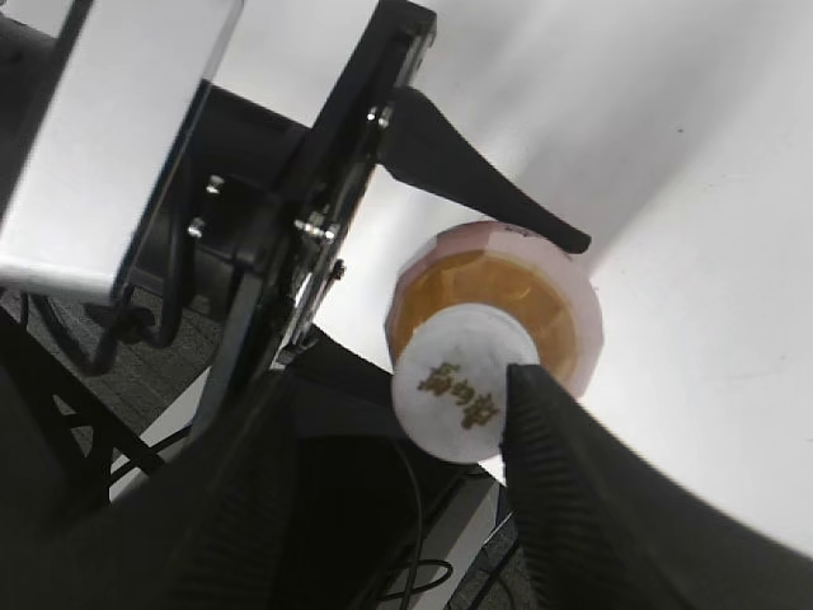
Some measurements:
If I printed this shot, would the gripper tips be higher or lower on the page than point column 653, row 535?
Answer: Higher
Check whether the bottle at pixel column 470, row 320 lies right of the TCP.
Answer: Yes
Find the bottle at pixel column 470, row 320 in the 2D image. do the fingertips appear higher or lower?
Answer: Lower
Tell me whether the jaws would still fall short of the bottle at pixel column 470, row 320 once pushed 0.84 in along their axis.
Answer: No
